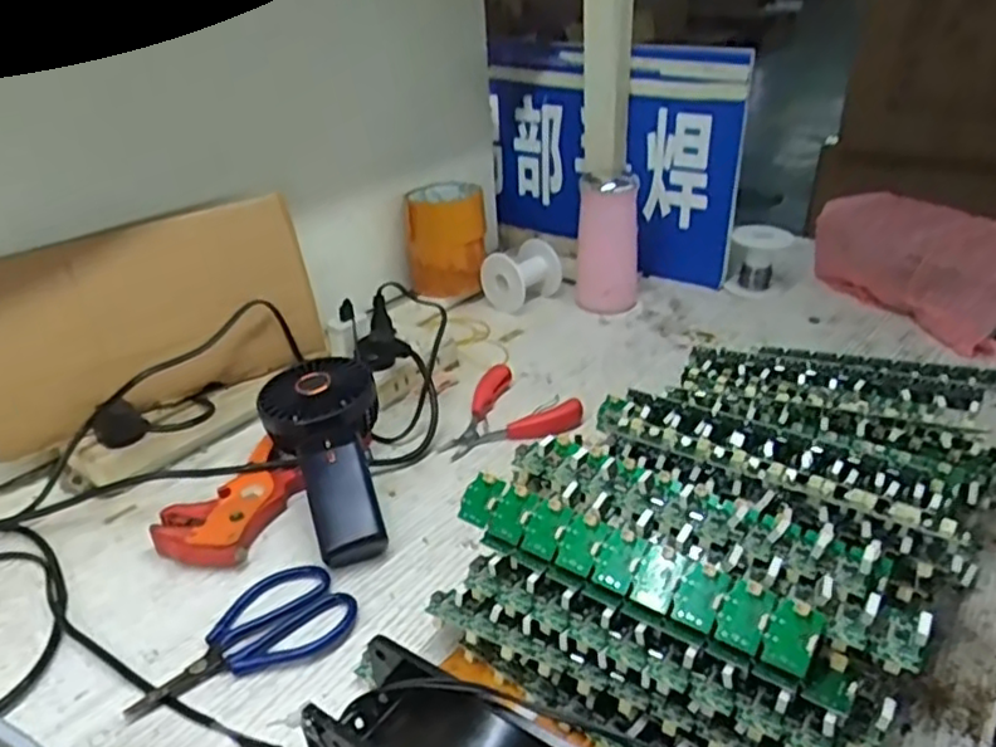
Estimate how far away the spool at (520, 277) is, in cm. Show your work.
Opposite edges: (483, 292), (559, 258)
Real span ≈ 9.1 cm
Apparent span = sqrt((559 - 483)^2 + (292 - 258)^2) = 83 px
Focal length ≈ 750 px
Depth = focal length * real span / apparent span = 750 * 9.1 / 83 = 82.2 cm
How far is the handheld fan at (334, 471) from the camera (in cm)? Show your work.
Opposite edges: (300, 362), (384, 551)
Real span ≈ 15.0 cm
Apparent span = sqrt((384 - 300)^2 + (551 - 362)^2) = 207 px
Depth = focal length * real span / apparent span = 750 * 15.0 / 207 = 54.3 cm
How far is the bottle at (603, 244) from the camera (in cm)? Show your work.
Opposite edges: (607, 178), (606, 315)
Real span ≈ 14.4 cm
Apparent span = sqrt((607 - 606)^2 + (315 - 178)^2) = 137 px
Depth = focal length * real span / apparent span = 750 * 14.4 / 137 = 78.8 cm
